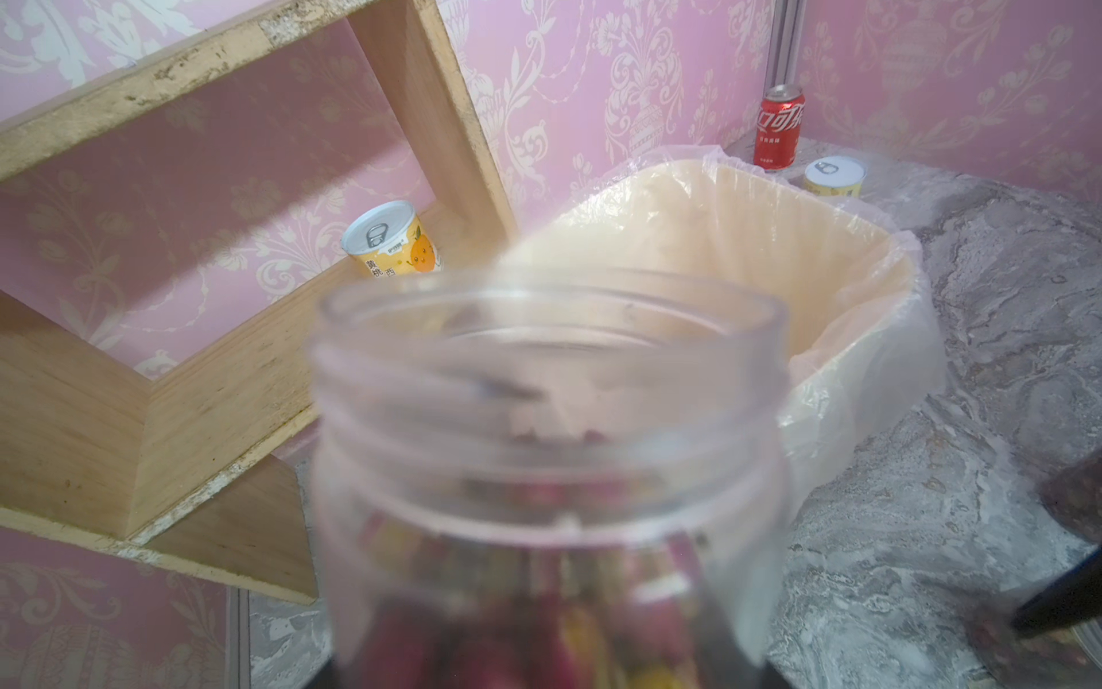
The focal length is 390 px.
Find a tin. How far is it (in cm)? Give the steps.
Position in the image: (782, 104)
Edges: (757, 122), (799, 130)
Size in pixels = √((799 − 757)² + (130 − 122)²) = 43 px
Actual size ≈ 6.7 cm
Depth = focal length × actual size / size in pixels = 390 × 6.7 / 43 = 60.8 cm
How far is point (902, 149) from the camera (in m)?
0.676
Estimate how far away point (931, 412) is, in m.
0.392
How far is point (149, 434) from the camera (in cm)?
36.4
